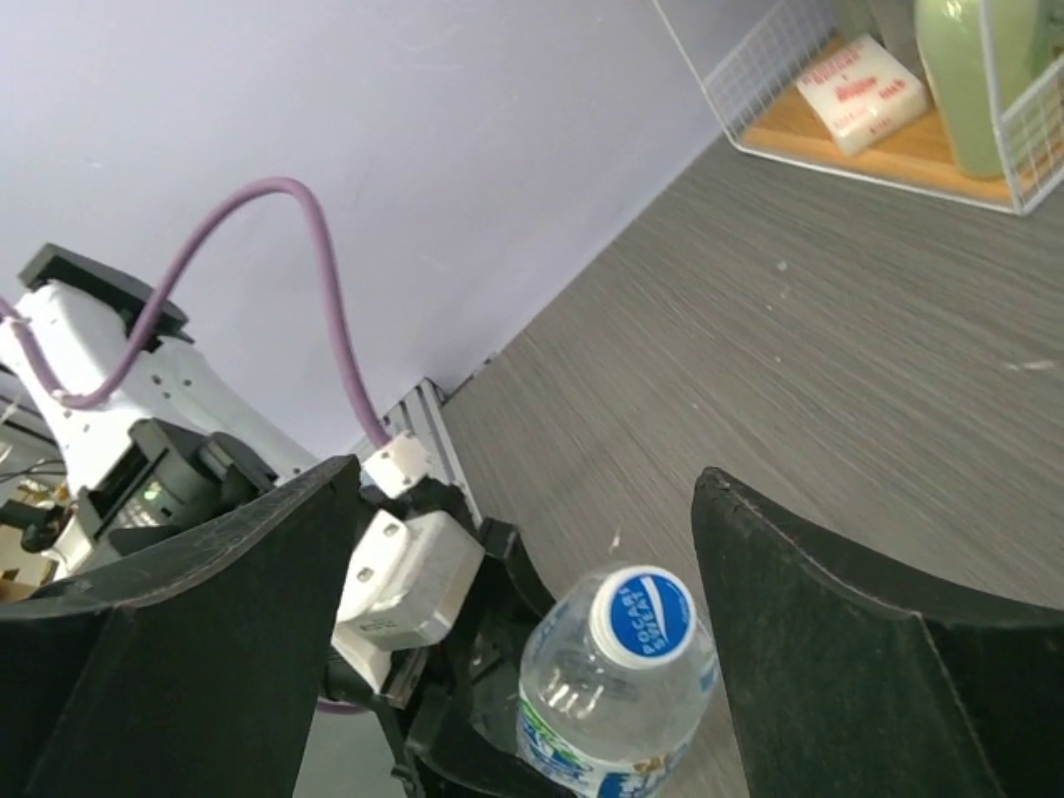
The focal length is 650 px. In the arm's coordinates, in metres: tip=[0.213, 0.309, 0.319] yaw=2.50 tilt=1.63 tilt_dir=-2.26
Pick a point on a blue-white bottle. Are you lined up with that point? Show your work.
Blue-white bottle: pixel (619, 665)
Going straight down, the gripper lands at: (893, 771)
Error right in the image ~ -0.026 m
Error up in the image ~ -0.011 m (measured in the arm's xy plane; from this camera angle, the point appears above the landing spot)
Image right, in the arm's axes = (cos(yaw), sin(yaw)) = (cos(2.50), sin(2.50)) = (-0.801, 0.598)
Image up, in the arm's axes = (-sin(yaw), cos(yaw)) = (-0.598, -0.801)
Move = error right * image right + error up * image up = -0.026 * (-0.801, 0.598) + (-0.011) * (-0.598, -0.801) = (0.027, -0.007) m
Goal = tip + move = (0.213, 0.309) + (0.027, -0.007) = (0.240, 0.302) m
Length of the move = sqrt(0.027**2 + (-0.007)**2) = 0.028 m
Lined up (within 0.02 m)? 0.028 >= 0.02, so no
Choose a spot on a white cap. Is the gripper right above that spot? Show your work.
White cap: pixel (644, 619)
Going straight down, the gripper lands at: (893, 771)
Error right in the image ~ -0.014 m
Error up in the image ~ 0.001 m
Image right, in the arm's axes = (cos(yaw), sin(yaw)) = (cos(2.50), sin(2.50)) = (-0.801, 0.598)
Image up, in the arm's axes = (-sin(yaw), cos(yaw)) = (-0.598, -0.801)
Move = error right * image right + error up * image up = -0.014 * (-0.801, 0.598) + 0.001 * (-0.598, -0.801) = (0.011, -0.009) m
Goal = tip + move = (0.213, 0.309) + (0.011, -0.009) = (0.224, 0.300) m
Length of the move = sqrt(0.011**2 + (-0.009)**2) = 0.014 m
Lined up (within 0.02 m)? 0.014 < 0.02, so yes
